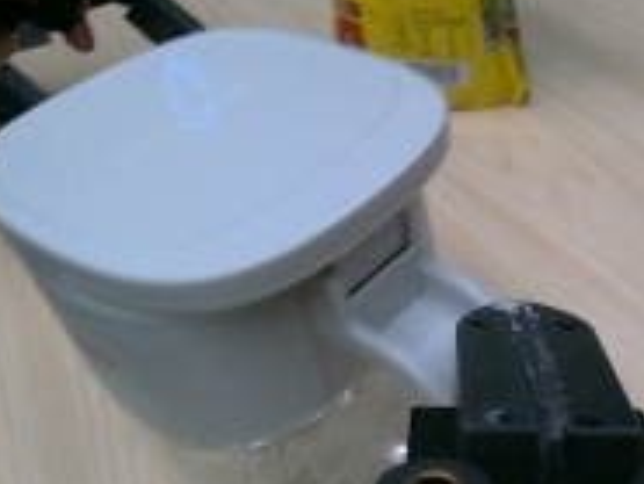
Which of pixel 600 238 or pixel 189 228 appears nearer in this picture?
pixel 189 228

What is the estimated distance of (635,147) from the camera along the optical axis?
30.7 centimetres

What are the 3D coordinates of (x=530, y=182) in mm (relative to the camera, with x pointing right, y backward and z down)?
(86, -304, -24)

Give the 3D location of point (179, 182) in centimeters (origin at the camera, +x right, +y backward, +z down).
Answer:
(-2.4, -13.9, -1.0)

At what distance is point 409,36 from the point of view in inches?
13.38

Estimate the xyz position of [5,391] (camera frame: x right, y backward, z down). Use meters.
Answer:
(-0.110, -0.281, 0.053)

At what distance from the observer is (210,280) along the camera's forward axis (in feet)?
0.387

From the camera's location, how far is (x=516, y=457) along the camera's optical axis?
75mm

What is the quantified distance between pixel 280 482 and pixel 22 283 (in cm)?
20.3

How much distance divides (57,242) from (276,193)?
0.120 feet

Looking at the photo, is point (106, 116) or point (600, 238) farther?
point (600, 238)

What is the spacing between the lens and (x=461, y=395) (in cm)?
8.4

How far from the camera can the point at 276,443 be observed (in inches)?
6.00

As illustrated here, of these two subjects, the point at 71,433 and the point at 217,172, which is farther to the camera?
the point at 71,433

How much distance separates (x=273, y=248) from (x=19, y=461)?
0.175 metres

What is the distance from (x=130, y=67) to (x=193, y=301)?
7.8 cm

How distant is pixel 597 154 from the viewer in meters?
0.309

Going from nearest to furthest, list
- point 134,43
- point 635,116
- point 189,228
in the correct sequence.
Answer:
1. point 189,228
2. point 635,116
3. point 134,43

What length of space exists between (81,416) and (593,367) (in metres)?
0.213

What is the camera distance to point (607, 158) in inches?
12.03

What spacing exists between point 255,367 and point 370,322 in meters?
0.022

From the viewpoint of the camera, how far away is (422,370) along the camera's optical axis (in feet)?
0.362

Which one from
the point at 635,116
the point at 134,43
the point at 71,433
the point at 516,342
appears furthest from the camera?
the point at 134,43
